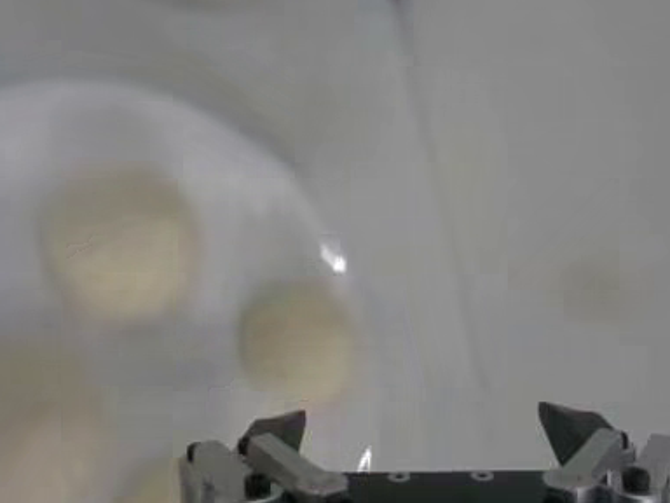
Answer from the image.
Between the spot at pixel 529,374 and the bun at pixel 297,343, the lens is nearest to the bun at pixel 297,343.
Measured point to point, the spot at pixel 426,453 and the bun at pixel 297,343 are 17 cm apart.
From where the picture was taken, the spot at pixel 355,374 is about 42 cm away.
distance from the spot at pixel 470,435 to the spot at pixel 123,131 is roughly 40 cm
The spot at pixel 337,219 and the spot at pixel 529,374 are 25 cm apart.
